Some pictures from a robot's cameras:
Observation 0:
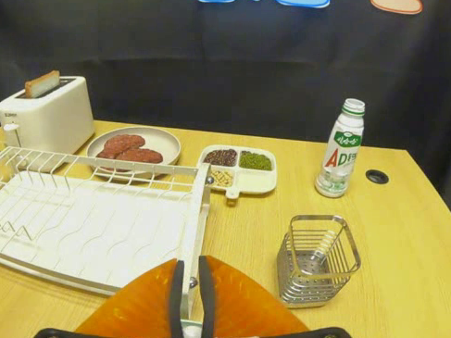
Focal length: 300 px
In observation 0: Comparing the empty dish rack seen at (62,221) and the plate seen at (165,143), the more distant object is the plate.
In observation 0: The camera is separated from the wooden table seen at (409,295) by 0.325 m.
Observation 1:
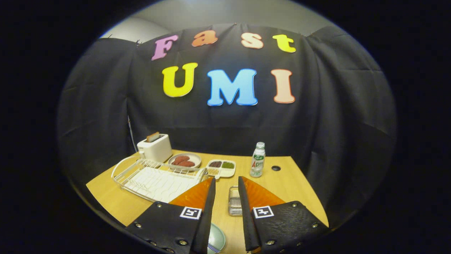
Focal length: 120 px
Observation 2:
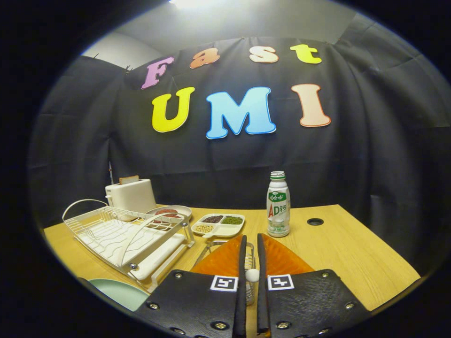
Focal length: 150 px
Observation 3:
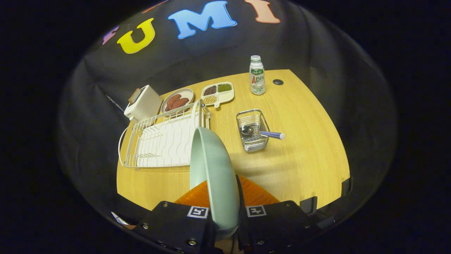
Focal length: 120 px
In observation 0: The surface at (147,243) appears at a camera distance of 0.400 m.
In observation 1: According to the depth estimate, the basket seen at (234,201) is 0.300 m from the camera.
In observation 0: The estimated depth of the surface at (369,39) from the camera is 0.674 m.
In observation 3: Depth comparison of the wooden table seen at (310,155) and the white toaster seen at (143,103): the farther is the white toaster.
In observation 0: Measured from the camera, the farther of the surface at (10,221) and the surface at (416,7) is the surface at (416,7).
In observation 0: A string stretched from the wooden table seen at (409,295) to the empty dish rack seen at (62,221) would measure 0.524 m.
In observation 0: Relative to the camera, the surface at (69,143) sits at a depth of 0.570 m.
